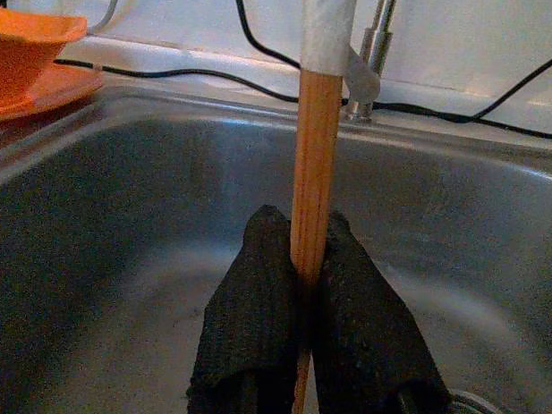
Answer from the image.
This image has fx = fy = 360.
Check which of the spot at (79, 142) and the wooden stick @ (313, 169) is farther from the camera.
the spot at (79, 142)
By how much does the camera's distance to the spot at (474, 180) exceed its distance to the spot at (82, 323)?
about 0.069 m
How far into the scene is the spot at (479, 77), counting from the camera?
about 0.412 m
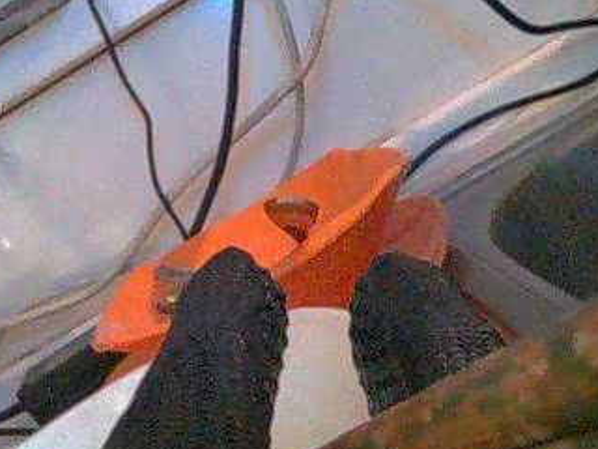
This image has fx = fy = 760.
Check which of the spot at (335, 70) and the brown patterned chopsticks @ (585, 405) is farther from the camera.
the spot at (335, 70)
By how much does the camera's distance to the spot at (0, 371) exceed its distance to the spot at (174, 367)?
about 0.484 m
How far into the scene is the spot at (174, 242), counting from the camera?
about 0.543 m
